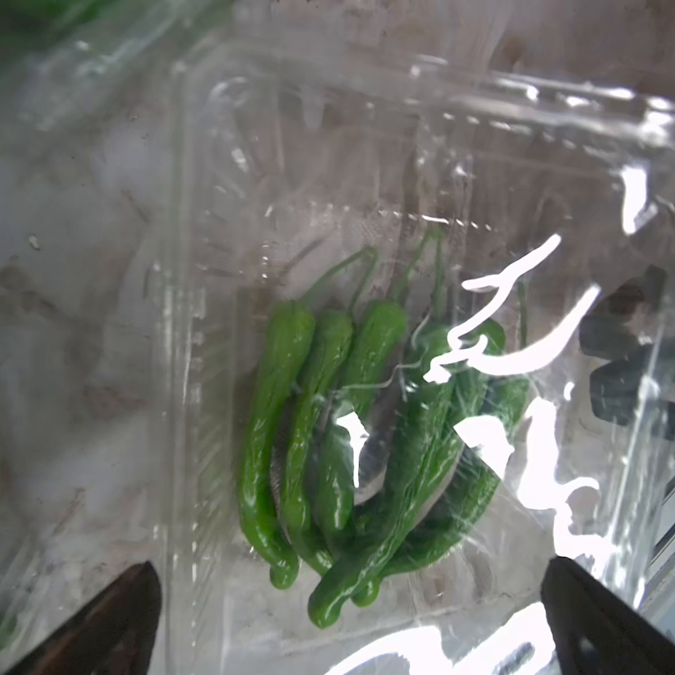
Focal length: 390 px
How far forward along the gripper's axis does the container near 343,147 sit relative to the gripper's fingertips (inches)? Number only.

3.9

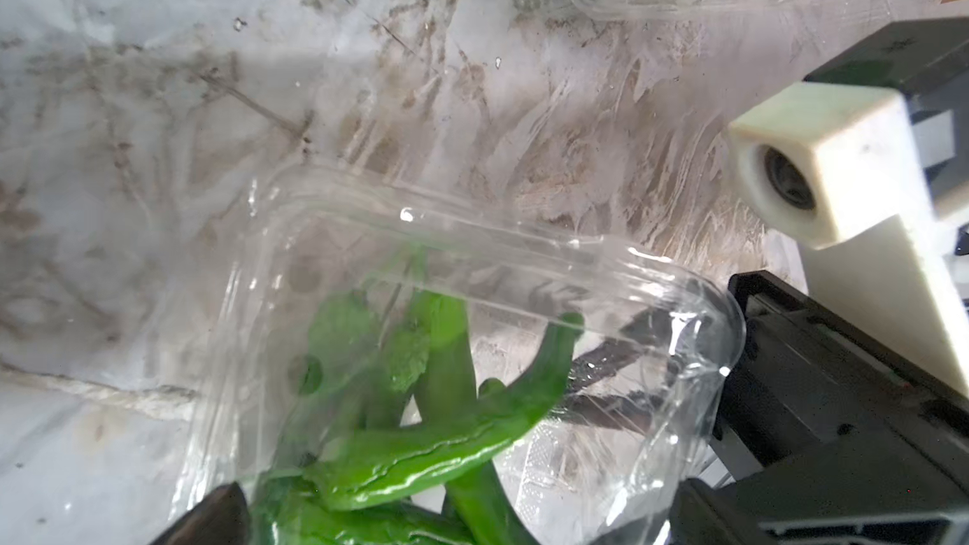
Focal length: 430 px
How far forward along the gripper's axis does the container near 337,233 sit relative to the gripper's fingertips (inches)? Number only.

3.4

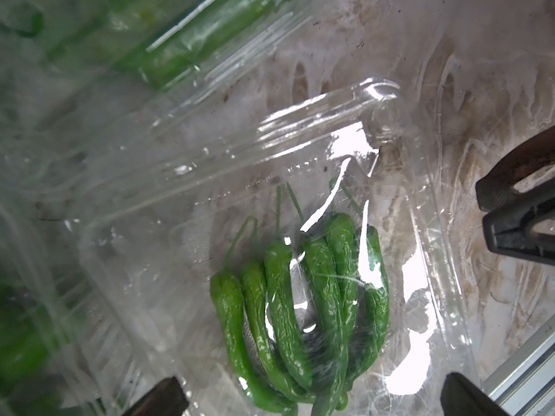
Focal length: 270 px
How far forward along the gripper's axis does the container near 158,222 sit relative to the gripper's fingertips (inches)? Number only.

2.8

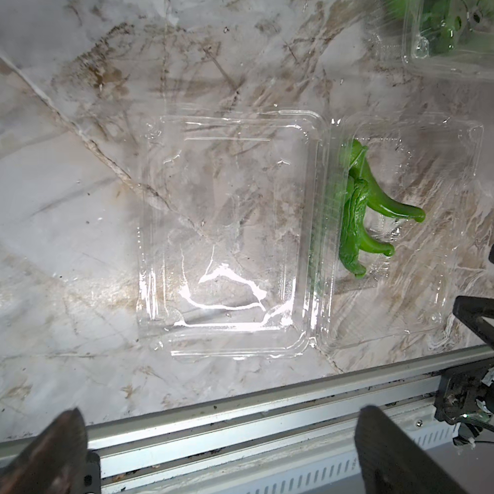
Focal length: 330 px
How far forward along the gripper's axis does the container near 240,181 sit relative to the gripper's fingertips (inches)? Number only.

7.4

